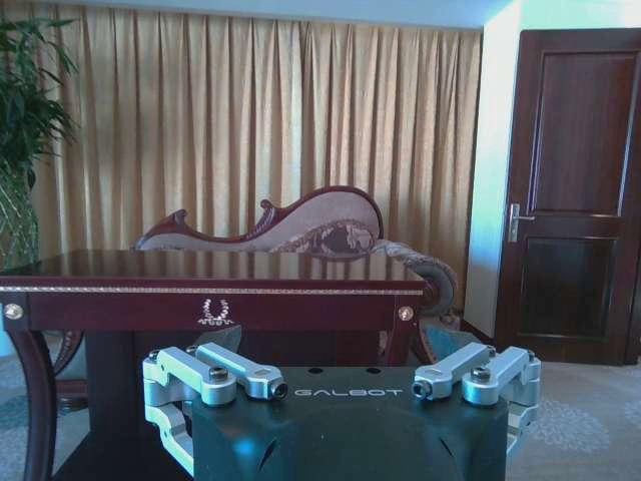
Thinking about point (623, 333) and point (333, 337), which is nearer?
point (333, 337)

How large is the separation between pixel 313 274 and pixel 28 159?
2.192 metres

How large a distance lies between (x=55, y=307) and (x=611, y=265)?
2.840 metres

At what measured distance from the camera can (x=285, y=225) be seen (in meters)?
2.649

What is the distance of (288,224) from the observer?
8.686 ft

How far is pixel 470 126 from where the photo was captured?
325.5 cm

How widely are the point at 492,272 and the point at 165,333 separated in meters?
2.067

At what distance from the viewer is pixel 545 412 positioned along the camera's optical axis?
72.54 inches

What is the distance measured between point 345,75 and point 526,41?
133.1cm

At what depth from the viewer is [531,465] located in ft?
5.034

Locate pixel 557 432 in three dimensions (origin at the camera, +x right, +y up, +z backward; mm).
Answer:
(1090, -858, -1751)

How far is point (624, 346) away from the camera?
95.57 inches

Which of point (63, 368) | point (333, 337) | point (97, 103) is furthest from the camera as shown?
point (97, 103)

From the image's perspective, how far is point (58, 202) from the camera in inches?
118.91

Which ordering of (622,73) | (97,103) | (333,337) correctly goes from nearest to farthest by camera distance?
(333,337), (622,73), (97,103)

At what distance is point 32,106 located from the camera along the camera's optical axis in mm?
2294

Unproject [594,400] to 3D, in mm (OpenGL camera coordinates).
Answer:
(1450, -822, -2020)

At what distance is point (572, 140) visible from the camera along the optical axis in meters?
2.320

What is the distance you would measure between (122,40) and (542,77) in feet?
9.550

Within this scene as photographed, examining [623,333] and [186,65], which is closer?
[623,333]

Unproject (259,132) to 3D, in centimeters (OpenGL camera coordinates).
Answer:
(-44.5, 87.2, -310.0)

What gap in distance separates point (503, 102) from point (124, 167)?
2.777m

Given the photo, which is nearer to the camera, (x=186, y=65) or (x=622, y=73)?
(x=622, y=73)
